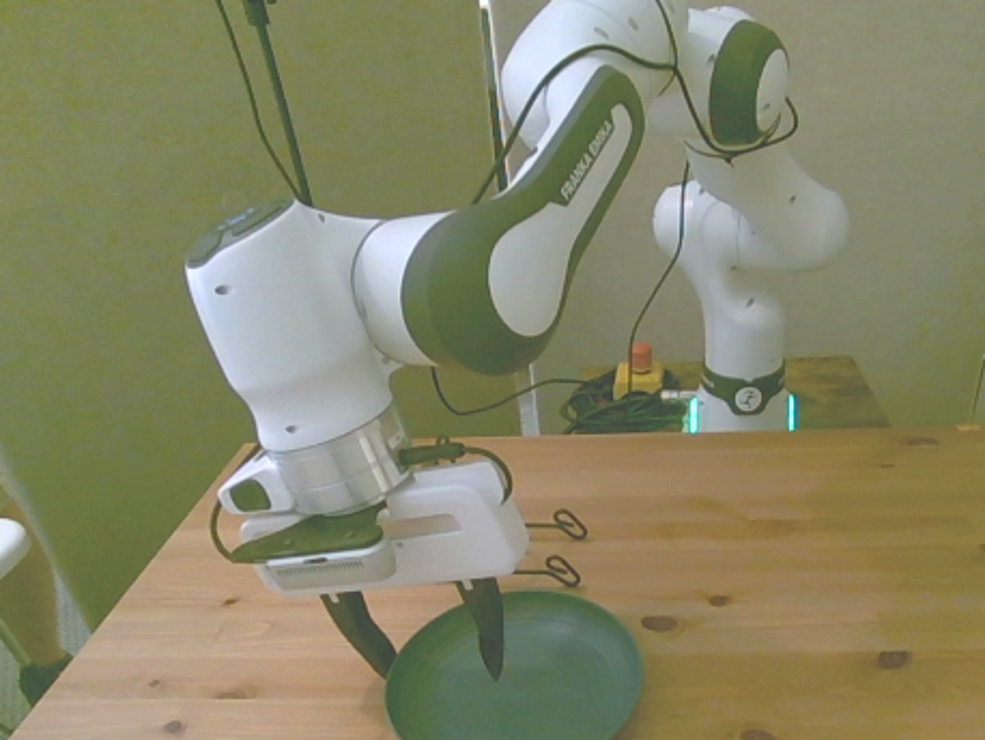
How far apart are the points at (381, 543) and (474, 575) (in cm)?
6.6
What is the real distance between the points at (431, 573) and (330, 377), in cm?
14.9
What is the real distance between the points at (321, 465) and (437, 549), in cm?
9.4
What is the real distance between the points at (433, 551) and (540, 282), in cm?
19.2
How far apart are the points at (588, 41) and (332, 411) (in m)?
0.327
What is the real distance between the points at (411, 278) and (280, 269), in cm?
7.1
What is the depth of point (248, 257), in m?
0.461
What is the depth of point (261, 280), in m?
0.465
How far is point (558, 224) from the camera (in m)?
0.520
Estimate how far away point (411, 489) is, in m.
0.541
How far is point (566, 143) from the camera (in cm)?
53.4
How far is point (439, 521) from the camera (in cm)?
55.2
